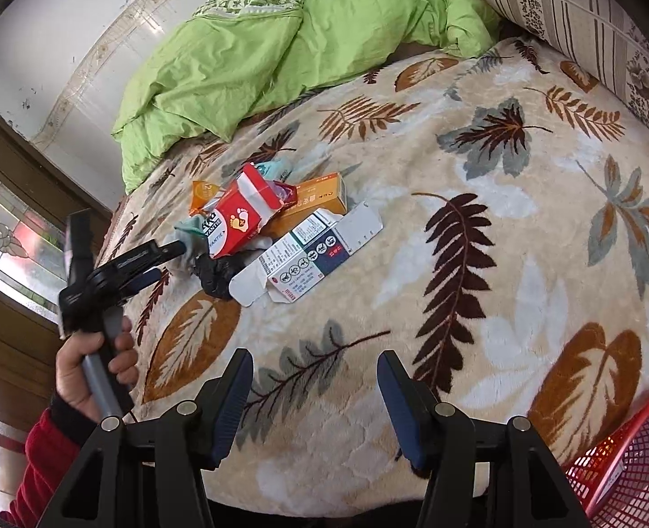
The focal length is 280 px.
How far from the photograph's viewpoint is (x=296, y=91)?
0.52 meters

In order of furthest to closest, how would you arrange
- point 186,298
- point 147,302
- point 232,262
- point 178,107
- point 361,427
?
point 178,107, point 147,302, point 186,298, point 232,262, point 361,427

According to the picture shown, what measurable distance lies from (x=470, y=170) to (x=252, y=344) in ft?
0.89

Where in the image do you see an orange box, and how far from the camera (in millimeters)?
(314,199), 274 millimeters

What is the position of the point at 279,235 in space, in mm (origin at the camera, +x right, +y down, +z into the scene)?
(-49, -31, 297)

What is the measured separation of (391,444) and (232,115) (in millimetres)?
613

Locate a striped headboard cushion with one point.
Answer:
[587,31]

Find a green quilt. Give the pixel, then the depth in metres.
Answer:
(274,58), 0.454 metres

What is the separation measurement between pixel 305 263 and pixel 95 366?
0.22 metres

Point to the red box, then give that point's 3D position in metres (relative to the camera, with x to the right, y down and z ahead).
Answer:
(242,219), at (-0.082, -0.045, 0.266)

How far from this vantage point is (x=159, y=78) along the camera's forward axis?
0.44 meters

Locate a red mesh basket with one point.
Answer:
[632,461]

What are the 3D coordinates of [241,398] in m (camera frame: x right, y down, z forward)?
(-0.031, 0.051, 0.092)

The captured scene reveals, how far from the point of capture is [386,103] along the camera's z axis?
366 millimetres

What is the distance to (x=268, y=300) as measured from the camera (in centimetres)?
25.9

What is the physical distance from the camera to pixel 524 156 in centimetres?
21.4

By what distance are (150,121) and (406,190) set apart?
64.1 cm

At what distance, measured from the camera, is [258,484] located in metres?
0.17

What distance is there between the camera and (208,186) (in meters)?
0.33

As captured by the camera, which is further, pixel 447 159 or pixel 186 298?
pixel 186 298

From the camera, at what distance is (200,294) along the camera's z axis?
1.012 ft

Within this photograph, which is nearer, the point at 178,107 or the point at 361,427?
the point at 361,427

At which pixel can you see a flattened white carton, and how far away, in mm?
(305, 259), 232 mm
